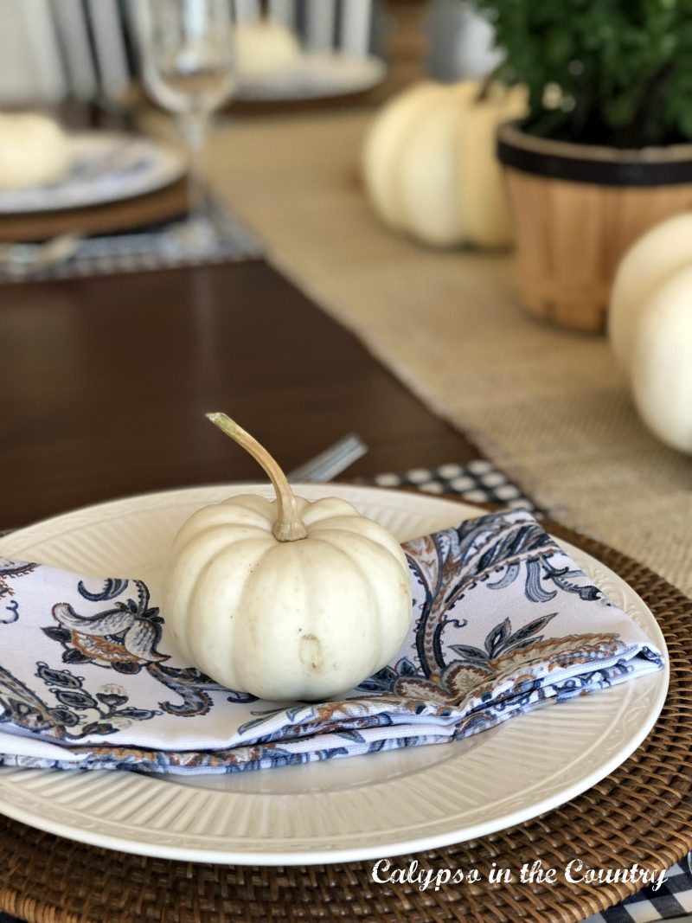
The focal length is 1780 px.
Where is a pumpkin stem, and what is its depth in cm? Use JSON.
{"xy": [274, 474], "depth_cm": 68.2}
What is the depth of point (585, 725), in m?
0.654
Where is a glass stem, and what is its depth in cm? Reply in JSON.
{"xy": [195, 164], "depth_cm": 137.2}
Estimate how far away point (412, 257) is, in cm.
136.2
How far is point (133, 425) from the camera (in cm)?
101.5
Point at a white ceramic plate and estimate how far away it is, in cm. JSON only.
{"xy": [314, 80], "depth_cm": 197.7}
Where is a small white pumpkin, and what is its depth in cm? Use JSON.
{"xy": [285, 591], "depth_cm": 66.6}
